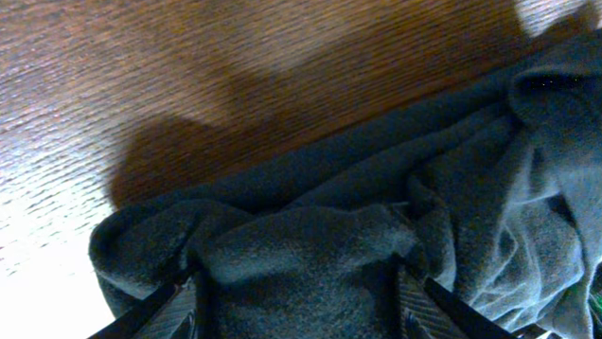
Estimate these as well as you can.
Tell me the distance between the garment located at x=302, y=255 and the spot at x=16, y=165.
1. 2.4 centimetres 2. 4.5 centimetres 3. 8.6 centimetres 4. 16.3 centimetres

3

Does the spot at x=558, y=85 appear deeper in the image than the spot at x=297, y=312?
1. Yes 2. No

1

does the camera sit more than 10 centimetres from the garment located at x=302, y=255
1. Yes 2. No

2

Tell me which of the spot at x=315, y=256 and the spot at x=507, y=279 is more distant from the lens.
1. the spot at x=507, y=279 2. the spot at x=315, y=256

1

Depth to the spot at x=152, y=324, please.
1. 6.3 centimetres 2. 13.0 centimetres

1

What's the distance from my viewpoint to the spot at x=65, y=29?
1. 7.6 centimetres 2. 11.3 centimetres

1

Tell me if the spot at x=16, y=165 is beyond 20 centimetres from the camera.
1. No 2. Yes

1

